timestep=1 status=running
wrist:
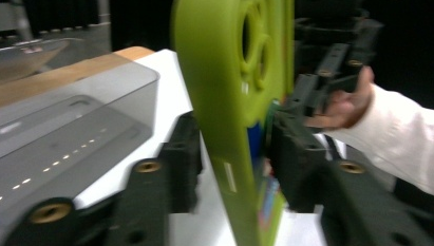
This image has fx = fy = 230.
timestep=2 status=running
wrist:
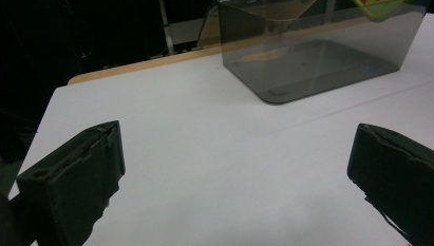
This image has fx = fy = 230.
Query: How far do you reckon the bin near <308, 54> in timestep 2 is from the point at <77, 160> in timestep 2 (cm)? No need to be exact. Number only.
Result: 25
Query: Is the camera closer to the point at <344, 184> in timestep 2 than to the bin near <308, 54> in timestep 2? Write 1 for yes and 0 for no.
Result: 1
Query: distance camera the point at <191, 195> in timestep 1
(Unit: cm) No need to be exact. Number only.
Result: 8
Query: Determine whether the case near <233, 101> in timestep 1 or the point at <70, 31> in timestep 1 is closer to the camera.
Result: case near <233, 101> in timestep 1
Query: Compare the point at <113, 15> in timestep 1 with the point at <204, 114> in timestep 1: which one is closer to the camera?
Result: point at <204, 114> in timestep 1
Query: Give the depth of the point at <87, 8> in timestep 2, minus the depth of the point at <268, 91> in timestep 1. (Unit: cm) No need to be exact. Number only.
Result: 133
